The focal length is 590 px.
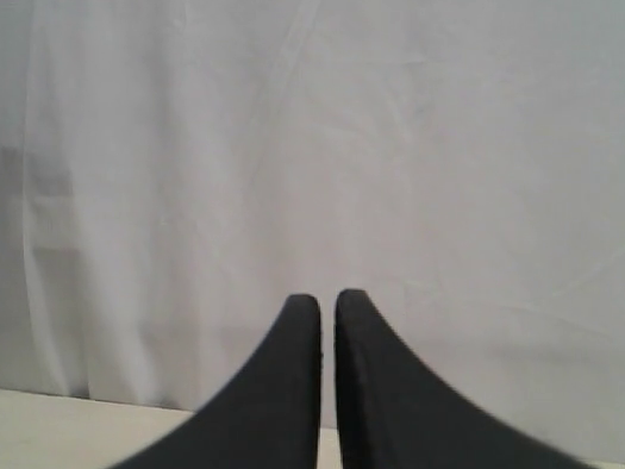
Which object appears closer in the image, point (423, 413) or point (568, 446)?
point (423, 413)

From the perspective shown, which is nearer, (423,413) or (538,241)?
(423,413)

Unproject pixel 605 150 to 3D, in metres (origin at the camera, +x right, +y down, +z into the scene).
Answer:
(0.295, -0.085, 0.597)

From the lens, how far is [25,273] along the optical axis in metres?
0.797

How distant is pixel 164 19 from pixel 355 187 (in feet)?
0.983

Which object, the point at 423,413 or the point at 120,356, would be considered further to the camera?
the point at 120,356

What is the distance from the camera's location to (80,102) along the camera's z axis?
0.725m

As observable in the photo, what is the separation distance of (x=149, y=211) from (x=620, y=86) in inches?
21.40

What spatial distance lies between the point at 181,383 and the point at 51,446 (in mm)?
163

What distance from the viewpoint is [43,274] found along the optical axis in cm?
79.0

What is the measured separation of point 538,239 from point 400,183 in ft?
0.512

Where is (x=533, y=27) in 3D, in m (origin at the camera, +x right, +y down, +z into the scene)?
(0.224, -0.209, 0.588)

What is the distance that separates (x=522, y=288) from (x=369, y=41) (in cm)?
31.5

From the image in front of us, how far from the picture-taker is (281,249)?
0.702m

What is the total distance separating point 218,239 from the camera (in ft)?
2.358

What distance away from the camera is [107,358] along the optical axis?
79.2 cm

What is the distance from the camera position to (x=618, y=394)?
0.648m

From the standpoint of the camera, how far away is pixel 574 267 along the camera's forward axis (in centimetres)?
63.0

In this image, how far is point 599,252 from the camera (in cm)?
62.0

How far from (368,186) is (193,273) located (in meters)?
0.247

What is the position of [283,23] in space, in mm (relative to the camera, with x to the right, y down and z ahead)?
(-32, -237, 645)
